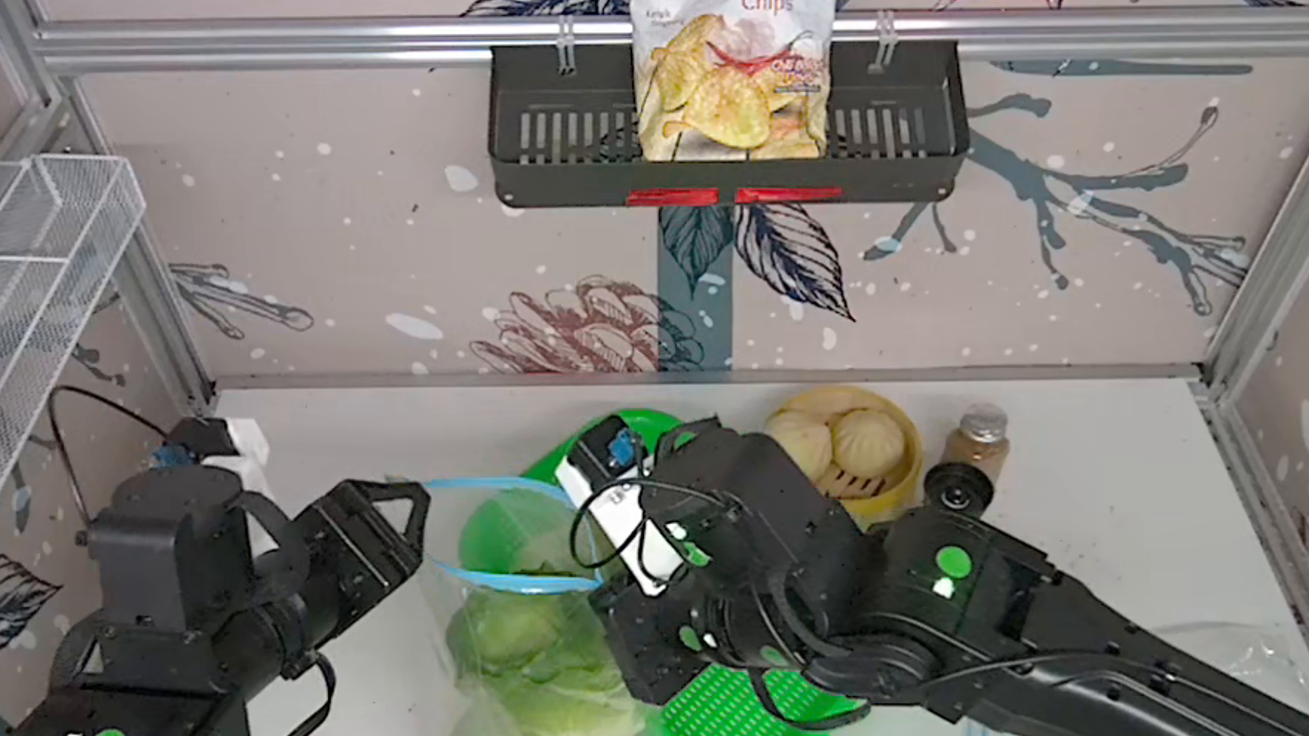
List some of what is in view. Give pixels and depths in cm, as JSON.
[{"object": "green plastic basket", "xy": [729, 727], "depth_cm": 95.4}, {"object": "black hanging wire basket", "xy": [564, 120], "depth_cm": 96.7}, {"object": "yellow bamboo steamer", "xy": [867, 496], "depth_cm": 109.7}, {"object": "black lid spice shaker", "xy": [952, 487], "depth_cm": 98.2}, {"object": "brown spice shaker", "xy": [980, 438], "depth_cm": 104.2}, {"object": "white wire shelf", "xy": [8, 296], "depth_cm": 87.2}]
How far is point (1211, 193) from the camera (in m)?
1.122
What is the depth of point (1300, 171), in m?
1.076
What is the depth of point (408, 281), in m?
1.190
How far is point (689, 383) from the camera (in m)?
1.267
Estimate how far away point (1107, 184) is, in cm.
113.0
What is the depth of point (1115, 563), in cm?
107.7
